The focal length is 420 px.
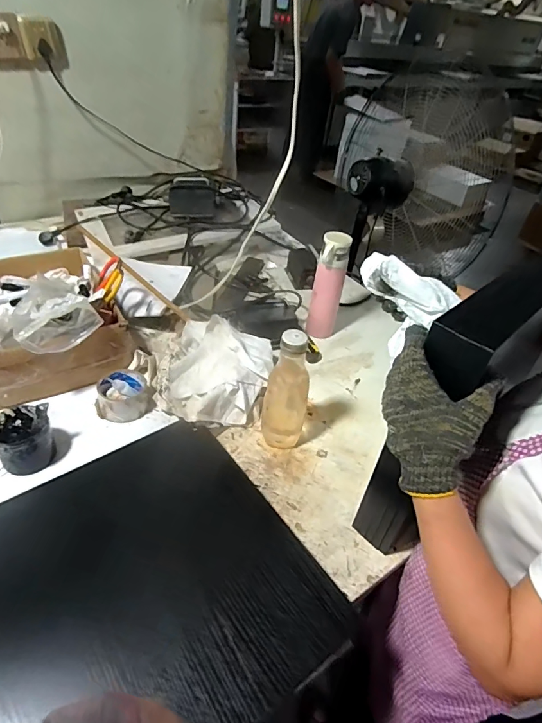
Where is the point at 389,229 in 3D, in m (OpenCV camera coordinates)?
(0.446, -0.497, 1.596)

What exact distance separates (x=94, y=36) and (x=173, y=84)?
0.824 ft

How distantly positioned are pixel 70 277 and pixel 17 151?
0.568m

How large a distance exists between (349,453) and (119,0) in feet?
4.810

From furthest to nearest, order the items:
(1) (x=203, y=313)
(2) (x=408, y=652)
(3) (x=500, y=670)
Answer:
(1) (x=203, y=313), (2) (x=408, y=652), (3) (x=500, y=670)

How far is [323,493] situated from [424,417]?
341 mm

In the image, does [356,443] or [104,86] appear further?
[104,86]

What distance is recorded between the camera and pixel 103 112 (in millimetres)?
1395

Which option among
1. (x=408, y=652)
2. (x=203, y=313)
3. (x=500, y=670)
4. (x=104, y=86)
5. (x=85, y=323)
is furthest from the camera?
(x=104, y=86)

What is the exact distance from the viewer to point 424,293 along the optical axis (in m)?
0.687

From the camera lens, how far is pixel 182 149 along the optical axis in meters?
1.548

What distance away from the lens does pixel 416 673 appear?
60.7 cm

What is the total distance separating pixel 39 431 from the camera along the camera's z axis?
64.4cm

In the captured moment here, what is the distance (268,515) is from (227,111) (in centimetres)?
147.3

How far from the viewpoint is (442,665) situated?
1.878 feet

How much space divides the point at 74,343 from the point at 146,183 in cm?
100.6

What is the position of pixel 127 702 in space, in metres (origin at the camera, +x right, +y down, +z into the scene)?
(-0.114, 0.270, 0.336)

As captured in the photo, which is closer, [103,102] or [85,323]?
[85,323]

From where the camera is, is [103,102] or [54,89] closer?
[54,89]

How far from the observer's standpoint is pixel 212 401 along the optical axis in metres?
0.754

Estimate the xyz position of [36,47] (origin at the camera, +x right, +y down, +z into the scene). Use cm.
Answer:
(-61.6, -82.5, 111.5)

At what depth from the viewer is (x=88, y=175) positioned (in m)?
1.433

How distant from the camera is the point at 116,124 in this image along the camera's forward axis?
1430mm
